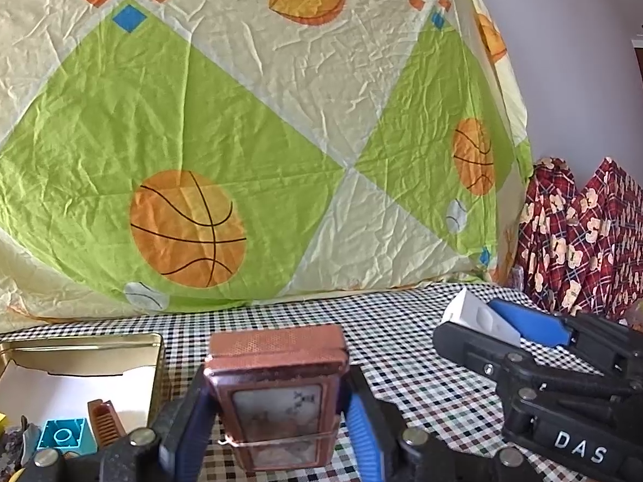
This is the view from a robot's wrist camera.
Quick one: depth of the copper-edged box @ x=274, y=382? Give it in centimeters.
9.1 centimeters.
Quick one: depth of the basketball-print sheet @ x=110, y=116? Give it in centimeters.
34.0 centimeters.
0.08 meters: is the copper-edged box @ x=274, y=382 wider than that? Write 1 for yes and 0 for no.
0
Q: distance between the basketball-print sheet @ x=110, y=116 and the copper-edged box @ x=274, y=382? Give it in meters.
0.406 meters.
